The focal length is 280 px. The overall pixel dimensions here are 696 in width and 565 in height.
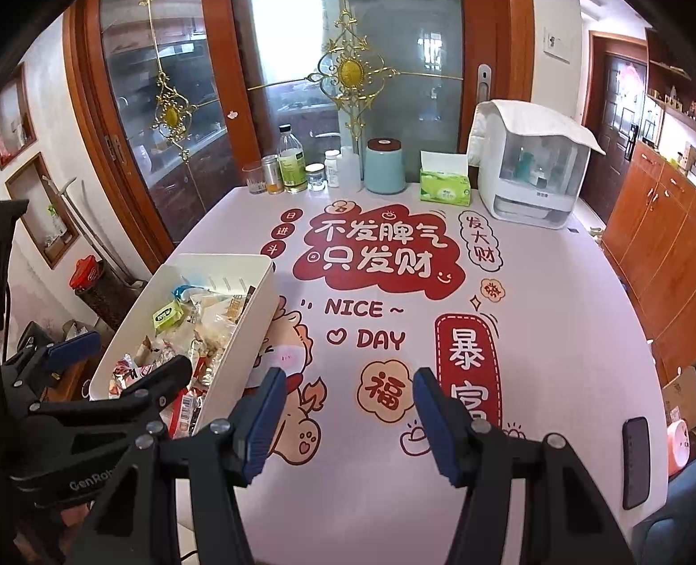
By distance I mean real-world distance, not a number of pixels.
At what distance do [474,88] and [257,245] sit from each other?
67.8 cm

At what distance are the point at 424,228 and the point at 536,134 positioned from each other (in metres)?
0.339

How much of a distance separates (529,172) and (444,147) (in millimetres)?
271

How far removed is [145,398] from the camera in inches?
3.34

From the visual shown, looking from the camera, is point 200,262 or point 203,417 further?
point 200,262

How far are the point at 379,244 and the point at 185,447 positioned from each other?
512 millimetres

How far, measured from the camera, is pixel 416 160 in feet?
2.369

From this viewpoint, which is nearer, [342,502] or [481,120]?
[342,502]

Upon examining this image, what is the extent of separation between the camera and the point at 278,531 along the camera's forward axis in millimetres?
210

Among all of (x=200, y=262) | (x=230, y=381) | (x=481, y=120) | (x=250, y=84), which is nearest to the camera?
(x=230, y=381)

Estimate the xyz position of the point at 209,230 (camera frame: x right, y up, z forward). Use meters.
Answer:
(-0.370, 0.145, 0.659)

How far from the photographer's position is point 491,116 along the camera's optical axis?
18.64 inches

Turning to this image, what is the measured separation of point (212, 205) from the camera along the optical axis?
976mm

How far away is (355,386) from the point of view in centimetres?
34.3

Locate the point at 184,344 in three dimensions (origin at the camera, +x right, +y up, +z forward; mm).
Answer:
(-246, -89, 350)

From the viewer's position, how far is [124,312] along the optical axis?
1128mm

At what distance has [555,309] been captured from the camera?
15.51 inches

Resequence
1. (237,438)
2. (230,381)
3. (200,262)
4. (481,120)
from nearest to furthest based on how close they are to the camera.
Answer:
(237,438) < (230,381) < (200,262) < (481,120)

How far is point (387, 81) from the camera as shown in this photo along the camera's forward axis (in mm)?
569

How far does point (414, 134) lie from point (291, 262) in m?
0.498

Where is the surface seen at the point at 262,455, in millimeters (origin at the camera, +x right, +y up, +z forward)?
(-29, -56, 74)

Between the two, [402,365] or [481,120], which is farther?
[481,120]

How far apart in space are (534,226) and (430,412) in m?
0.682
